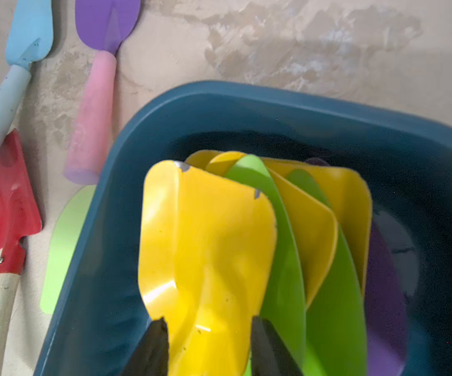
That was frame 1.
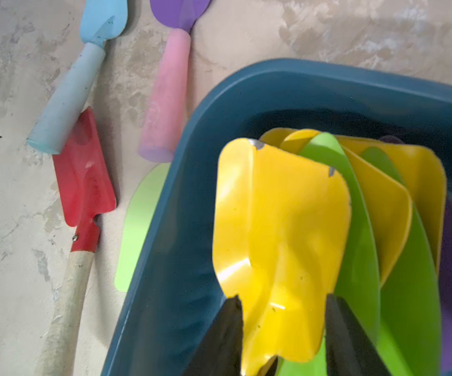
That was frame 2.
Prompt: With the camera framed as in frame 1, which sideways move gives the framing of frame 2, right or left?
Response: Left

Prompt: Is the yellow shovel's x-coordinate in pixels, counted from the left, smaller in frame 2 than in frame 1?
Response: No

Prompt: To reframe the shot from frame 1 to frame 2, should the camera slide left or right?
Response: Left

